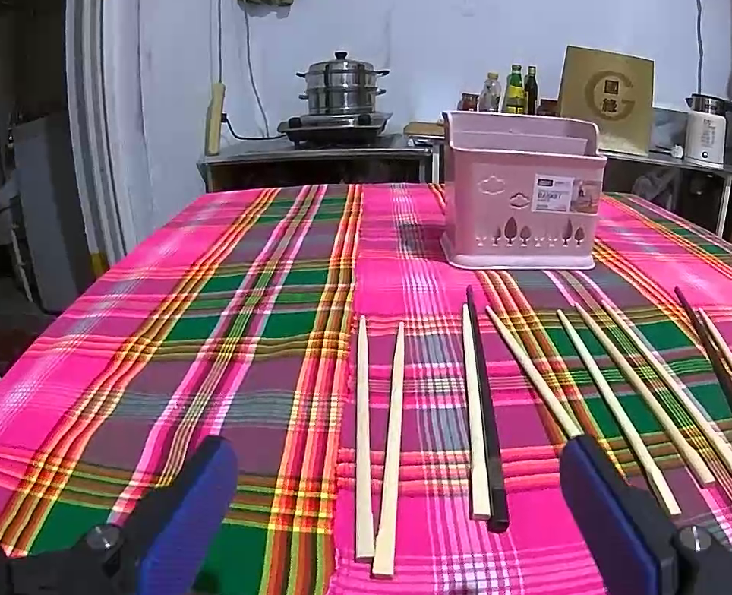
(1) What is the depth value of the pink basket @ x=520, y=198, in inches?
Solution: 15.4
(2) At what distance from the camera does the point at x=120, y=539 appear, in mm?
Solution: 68
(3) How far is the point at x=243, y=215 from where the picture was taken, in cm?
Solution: 61.1
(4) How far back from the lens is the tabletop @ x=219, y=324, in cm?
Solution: 33.3
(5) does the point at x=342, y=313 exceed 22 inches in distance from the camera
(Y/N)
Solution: N.
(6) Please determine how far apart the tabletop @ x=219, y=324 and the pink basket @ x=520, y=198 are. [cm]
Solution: 27.2
